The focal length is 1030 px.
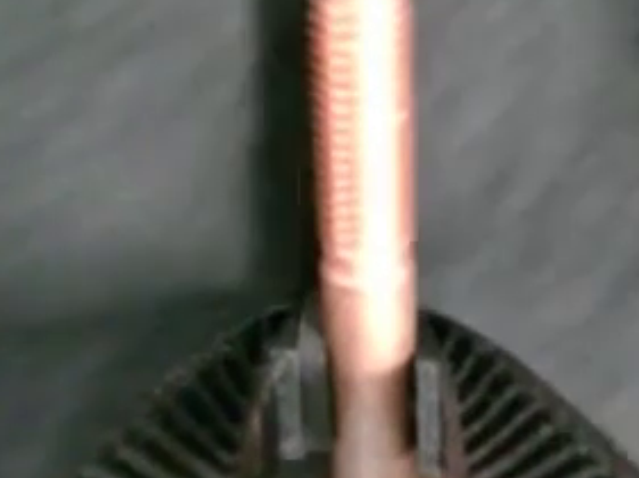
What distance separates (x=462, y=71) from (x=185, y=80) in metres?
0.030

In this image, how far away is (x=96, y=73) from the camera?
11.3 cm

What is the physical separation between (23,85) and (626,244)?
72 millimetres

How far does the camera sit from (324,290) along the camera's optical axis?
0.117 metres

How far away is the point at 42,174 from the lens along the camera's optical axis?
0.121 meters

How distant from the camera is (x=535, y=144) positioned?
11.8 centimetres

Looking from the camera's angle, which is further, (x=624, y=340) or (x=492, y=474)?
(x=624, y=340)

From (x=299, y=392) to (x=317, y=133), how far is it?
29 millimetres

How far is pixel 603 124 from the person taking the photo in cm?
11.7

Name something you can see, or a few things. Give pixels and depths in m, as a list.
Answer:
- bolt (360,183): 0.111 m

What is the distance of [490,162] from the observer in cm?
11.9

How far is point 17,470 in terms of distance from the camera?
0.481ft

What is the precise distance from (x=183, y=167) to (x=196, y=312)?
0.84 inches

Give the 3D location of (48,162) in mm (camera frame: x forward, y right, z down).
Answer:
(120, -30, -9)

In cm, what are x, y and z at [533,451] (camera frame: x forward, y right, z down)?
(9.9, 2.0, 2.0)

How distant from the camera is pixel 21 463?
14.6 cm
